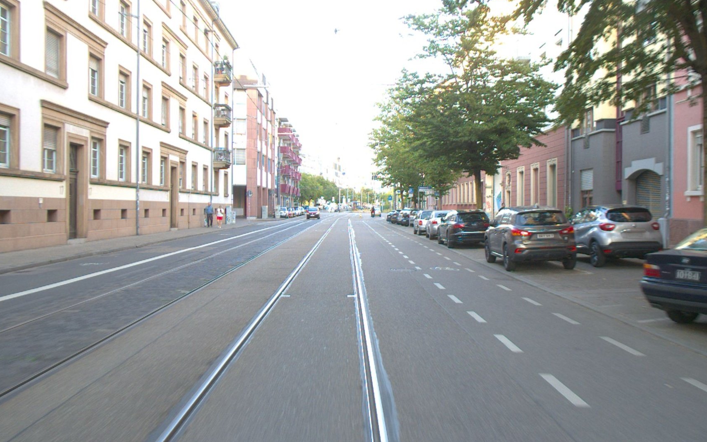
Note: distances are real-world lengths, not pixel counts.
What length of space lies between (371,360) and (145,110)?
31.1 metres

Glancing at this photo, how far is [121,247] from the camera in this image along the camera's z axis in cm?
2485

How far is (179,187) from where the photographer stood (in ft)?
135

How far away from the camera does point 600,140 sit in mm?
28761

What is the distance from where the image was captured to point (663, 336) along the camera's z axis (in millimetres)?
8641

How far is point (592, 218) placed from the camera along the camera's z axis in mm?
18156

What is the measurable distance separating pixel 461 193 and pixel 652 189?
125 feet

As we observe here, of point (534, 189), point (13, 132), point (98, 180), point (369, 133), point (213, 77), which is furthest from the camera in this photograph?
point (369, 133)

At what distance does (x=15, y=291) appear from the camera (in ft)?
40.7

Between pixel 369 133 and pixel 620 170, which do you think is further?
pixel 369 133

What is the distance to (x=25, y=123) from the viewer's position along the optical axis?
70.4ft

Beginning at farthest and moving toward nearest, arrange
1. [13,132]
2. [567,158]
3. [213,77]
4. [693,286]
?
[213,77], [567,158], [13,132], [693,286]

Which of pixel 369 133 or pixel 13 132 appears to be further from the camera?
pixel 369 133

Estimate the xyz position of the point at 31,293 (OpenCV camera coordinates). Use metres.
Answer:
(-5.73, 1.23, 12.05)

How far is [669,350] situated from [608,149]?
21.7 m

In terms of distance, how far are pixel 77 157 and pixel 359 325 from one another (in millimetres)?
21016

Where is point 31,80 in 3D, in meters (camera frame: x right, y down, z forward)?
(-10.48, -4.36, 21.89)

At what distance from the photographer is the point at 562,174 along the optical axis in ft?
110

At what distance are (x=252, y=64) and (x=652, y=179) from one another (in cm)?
6082

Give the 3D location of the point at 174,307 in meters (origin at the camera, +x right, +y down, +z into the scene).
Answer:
(-2.71, 1.25, 10.23)

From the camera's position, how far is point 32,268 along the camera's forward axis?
17811mm

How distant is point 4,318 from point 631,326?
339 inches

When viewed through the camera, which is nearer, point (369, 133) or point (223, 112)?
point (223, 112)
